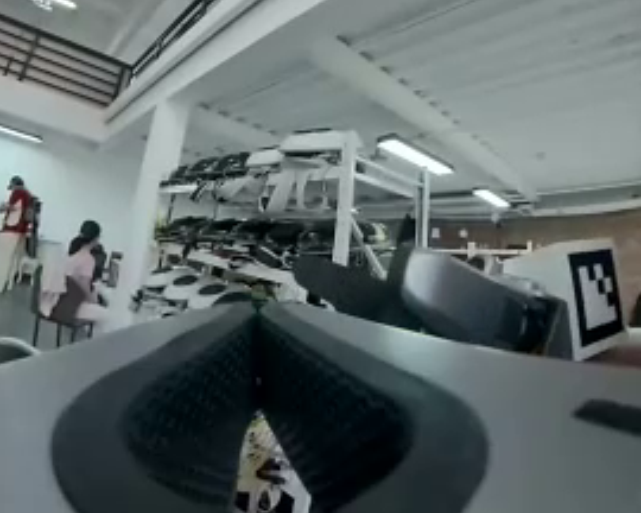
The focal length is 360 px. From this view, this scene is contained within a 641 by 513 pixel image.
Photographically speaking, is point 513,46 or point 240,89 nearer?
point 513,46

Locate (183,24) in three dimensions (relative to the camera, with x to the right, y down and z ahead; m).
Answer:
(-1.546, -2.628, 3.345)

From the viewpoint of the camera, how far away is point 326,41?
196.3cm

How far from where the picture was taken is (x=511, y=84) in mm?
2489

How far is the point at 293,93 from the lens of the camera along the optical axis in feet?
9.821

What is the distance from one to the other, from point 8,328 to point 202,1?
3908mm

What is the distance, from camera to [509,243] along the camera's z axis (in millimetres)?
5992

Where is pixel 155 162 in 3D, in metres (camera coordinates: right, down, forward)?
(-1.378, -0.733, 2.741)

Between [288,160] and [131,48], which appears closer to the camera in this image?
[288,160]

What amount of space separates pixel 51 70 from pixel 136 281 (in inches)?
147.37

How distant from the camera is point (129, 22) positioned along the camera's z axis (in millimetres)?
5174

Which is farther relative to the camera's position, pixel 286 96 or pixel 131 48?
pixel 131 48

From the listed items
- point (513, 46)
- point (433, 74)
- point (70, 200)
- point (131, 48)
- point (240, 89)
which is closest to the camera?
point (513, 46)

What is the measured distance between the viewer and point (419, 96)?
2783 mm

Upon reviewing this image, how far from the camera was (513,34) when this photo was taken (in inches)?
73.49

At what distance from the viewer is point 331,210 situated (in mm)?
1415

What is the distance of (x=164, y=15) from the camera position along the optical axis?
16.232 feet

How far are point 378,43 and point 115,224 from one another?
548.5cm

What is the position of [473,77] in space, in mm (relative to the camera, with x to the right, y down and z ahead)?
(1207, -1253, 2436)

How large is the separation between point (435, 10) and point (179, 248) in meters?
2.136

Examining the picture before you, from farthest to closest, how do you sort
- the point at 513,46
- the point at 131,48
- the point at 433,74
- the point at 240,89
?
the point at 131,48, the point at 240,89, the point at 433,74, the point at 513,46

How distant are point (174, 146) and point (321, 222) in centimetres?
192.2

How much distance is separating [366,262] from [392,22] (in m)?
1.452
